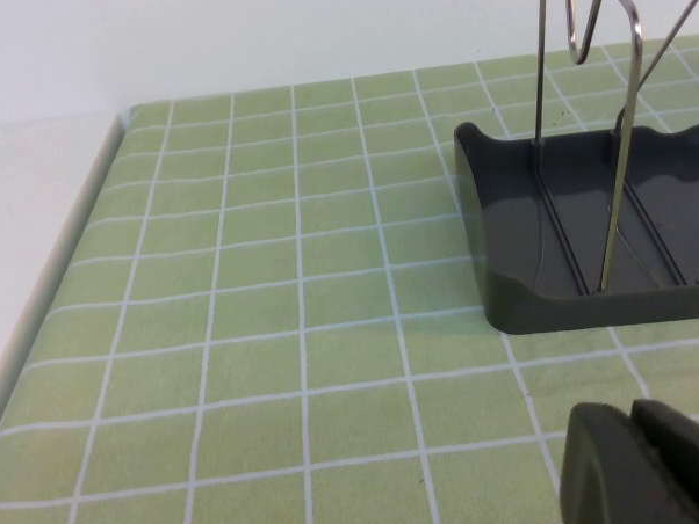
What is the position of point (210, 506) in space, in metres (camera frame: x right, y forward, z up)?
(-0.056, 0.284, -0.100)

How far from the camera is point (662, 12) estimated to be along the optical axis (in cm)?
55.2

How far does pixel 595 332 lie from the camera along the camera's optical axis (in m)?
0.333

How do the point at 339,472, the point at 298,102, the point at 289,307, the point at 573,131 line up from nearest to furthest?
the point at 339,472 < the point at 289,307 < the point at 573,131 < the point at 298,102

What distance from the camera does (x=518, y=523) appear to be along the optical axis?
0.861 ft

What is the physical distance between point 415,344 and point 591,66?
0.312 metres

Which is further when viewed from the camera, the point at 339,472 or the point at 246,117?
the point at 246,117

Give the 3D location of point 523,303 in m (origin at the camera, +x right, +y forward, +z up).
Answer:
(0.080, 0.325, -0.019)

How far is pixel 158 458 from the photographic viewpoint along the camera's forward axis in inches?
12.02

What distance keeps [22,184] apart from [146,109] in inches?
4.67

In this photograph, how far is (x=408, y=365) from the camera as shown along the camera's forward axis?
330mm

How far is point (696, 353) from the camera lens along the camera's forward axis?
316 mm

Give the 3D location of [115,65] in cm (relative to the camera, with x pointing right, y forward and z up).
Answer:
(-18.7, 56.6, 15.7)

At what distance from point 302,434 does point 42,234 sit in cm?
25.2

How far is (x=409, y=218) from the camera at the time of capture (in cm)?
42.1

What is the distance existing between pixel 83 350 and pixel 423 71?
0.346 m

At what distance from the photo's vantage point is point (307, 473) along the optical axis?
29.1 centimetres

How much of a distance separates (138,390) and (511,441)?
17.6cm

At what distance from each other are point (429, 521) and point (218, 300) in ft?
0.567

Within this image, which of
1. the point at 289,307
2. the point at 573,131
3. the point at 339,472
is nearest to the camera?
the point at 339,472

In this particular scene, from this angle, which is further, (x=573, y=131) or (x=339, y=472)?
(x=573, y=131)

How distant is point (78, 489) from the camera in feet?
0.977

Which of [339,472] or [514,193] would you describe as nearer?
[339,472]
